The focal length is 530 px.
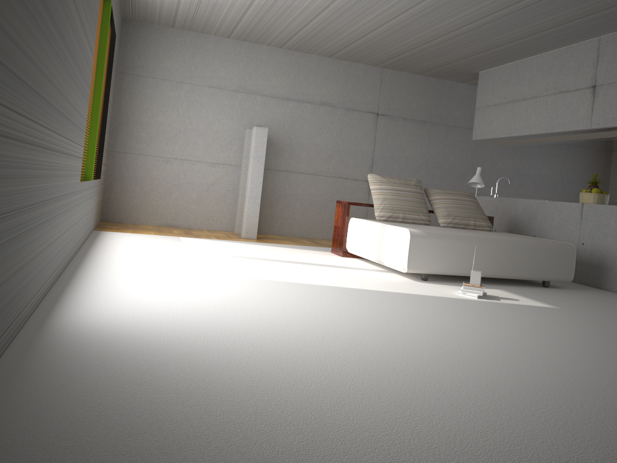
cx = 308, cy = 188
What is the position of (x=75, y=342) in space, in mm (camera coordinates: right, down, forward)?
(-1057, 694, 2412)

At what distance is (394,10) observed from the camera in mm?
6624

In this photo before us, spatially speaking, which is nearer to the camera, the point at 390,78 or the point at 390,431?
the point at 390,431

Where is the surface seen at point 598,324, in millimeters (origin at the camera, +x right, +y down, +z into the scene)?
(2250, 1055, 4139)

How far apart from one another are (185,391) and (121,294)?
1.64m

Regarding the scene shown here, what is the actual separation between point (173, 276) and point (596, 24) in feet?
18.6

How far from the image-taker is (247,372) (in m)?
2.26

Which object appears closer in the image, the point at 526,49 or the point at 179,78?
the point at 526,49

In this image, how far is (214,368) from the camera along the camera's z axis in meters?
2.26

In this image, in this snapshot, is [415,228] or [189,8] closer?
[415,228]

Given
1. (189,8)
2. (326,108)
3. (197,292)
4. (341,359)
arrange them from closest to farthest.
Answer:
(341,359), (197,292), (189,8), (326,108)

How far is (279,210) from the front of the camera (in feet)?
29.7

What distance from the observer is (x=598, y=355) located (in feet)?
10.4

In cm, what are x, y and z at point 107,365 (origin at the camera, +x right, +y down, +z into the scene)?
(-82, 72, 217)

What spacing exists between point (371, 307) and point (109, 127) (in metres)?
5.71

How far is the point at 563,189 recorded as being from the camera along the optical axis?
429 inches

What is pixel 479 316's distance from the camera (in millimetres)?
3977

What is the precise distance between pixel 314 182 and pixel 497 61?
11.6ft

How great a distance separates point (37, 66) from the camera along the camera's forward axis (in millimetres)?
2216

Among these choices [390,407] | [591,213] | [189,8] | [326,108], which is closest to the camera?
[390,407]

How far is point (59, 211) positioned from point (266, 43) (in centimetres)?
597

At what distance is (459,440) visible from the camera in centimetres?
181

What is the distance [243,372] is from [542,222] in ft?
20.5
